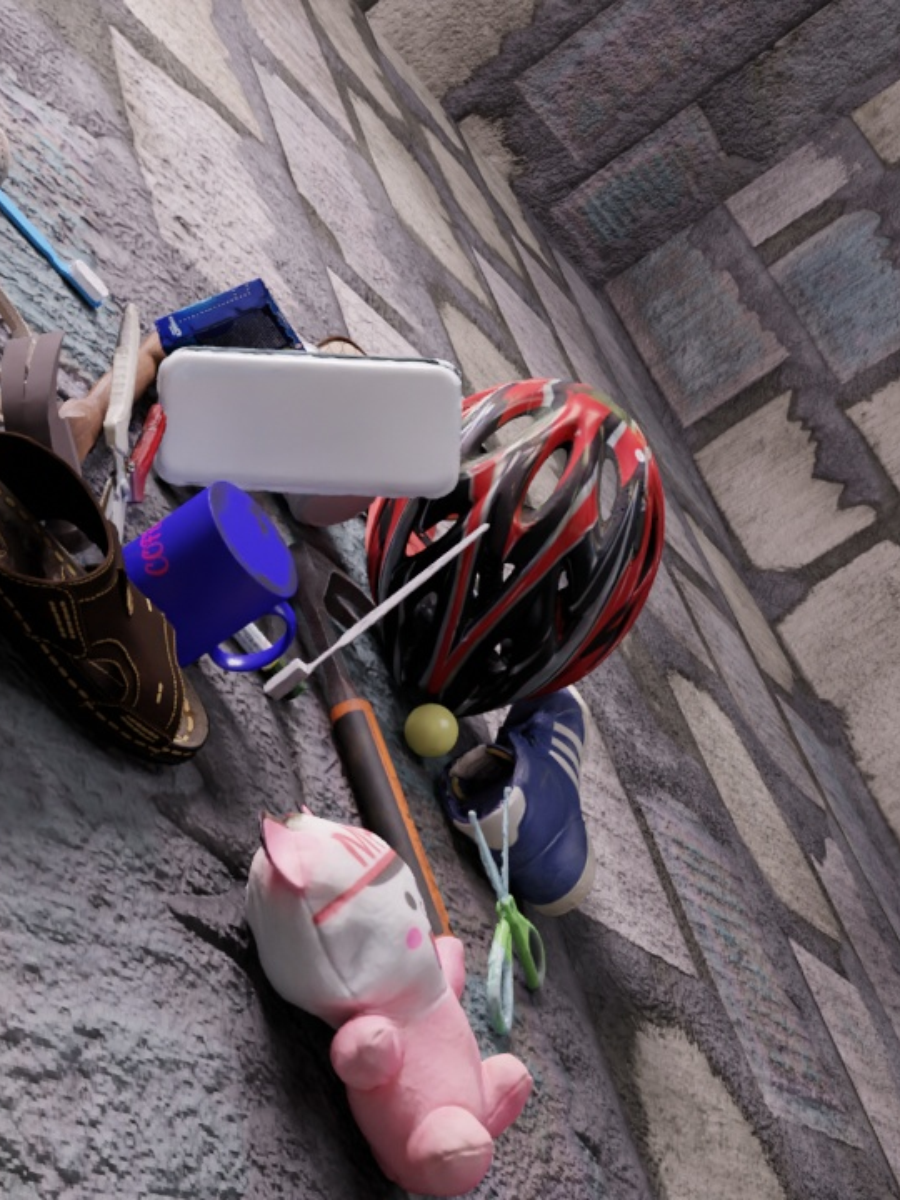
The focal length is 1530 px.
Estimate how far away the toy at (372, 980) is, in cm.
80.5
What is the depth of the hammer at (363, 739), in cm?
103.7
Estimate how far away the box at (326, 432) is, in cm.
107.8
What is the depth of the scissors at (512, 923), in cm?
103.1
